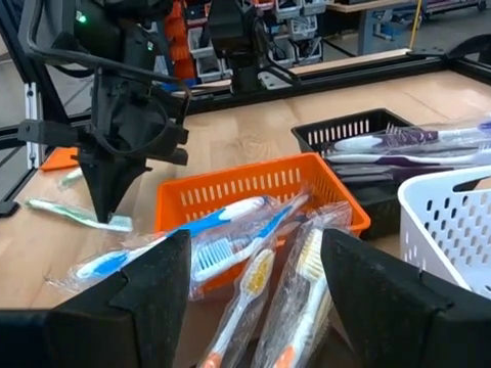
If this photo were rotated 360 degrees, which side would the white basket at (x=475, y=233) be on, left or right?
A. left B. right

B

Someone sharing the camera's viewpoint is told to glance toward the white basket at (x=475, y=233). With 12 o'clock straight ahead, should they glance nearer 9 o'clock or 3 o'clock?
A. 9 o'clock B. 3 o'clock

B

